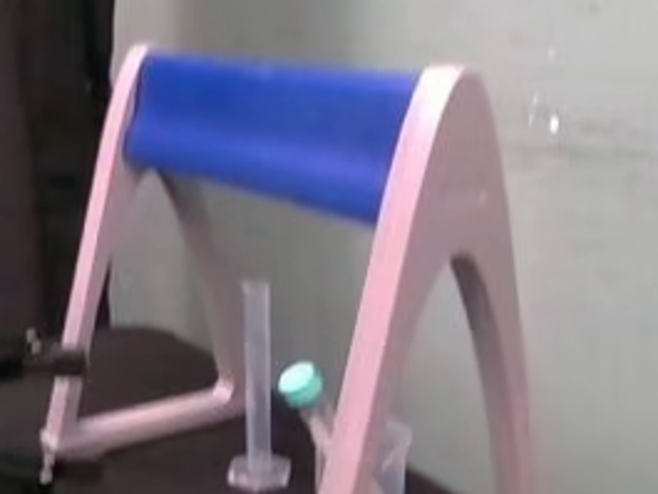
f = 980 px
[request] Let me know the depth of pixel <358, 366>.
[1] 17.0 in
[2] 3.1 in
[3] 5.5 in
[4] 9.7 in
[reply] [1] 17.0 in
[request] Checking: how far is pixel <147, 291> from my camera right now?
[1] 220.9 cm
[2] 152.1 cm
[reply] [2] 152.1 cm
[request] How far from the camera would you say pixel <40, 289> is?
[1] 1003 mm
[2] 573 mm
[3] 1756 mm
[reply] [1] 1003 mm
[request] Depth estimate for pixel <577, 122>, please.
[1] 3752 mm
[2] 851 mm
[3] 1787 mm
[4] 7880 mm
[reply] [2] 851 mm
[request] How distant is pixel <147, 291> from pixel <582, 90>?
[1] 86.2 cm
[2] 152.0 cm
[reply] [1] 86.2 cm
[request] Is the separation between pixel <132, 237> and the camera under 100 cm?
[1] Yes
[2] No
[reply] [2] No
